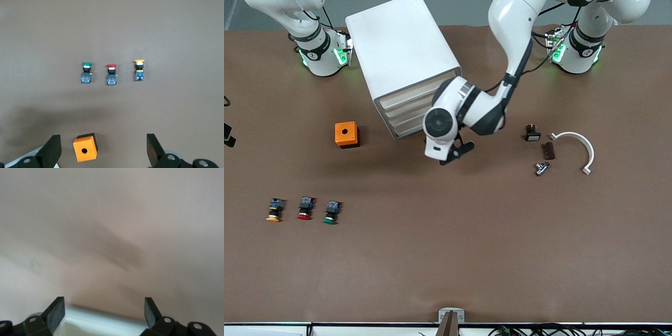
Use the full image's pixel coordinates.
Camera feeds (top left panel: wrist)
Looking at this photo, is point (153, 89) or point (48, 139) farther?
point (48, 139)

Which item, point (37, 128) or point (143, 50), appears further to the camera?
point (37, 128)

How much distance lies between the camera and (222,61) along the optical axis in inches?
21.59

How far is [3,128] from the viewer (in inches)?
24.53

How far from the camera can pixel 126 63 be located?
0.570 metres

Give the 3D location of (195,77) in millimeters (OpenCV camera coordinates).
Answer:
(325, -25, 560)

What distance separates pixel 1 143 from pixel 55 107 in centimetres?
29.3

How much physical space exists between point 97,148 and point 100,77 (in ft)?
0.953

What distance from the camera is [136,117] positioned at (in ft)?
1.927

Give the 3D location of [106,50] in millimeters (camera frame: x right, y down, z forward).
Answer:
(-23, -133, 570)

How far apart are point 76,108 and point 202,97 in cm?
50.3

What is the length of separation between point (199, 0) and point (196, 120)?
18.08 inches

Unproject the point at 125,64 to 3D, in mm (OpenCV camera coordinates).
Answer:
(52, -75, 571)

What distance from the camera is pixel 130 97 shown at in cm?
58.2

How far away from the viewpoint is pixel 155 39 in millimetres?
555

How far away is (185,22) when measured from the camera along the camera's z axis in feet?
1.781

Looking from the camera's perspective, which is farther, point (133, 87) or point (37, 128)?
point (37, 128)

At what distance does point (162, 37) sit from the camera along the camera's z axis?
1.814 ft

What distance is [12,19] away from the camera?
22.81 inches

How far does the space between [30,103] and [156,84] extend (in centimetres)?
52.1

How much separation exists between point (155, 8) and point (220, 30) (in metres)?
0.254
